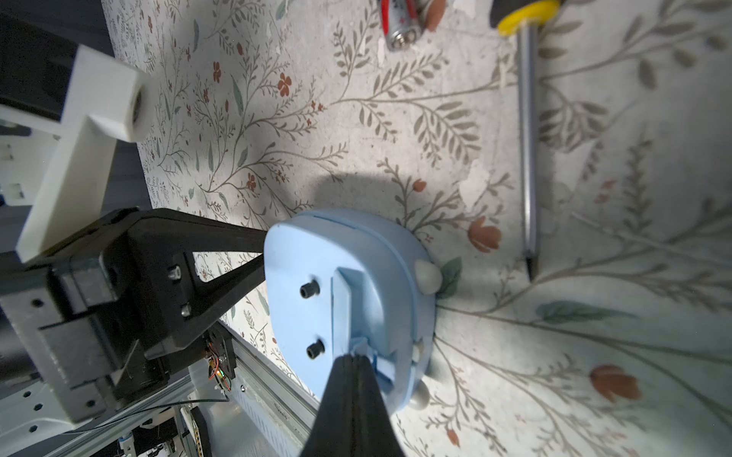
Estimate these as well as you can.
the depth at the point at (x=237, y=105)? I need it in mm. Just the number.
211
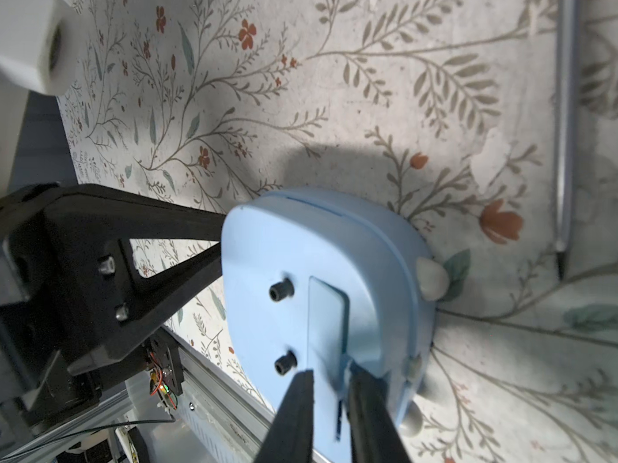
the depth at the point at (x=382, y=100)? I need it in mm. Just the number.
107
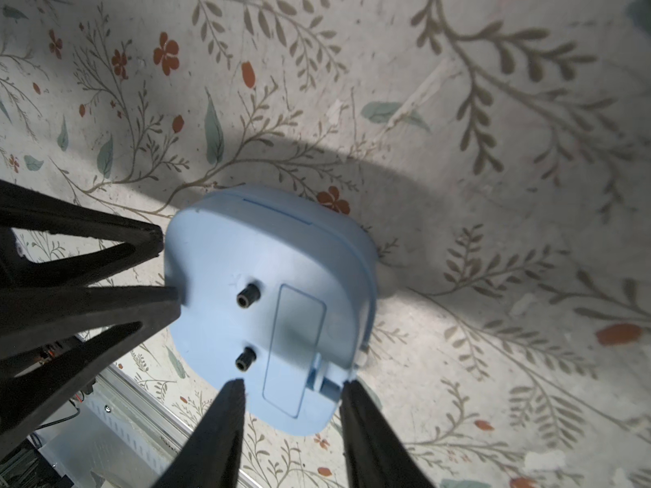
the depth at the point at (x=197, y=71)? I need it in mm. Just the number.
121
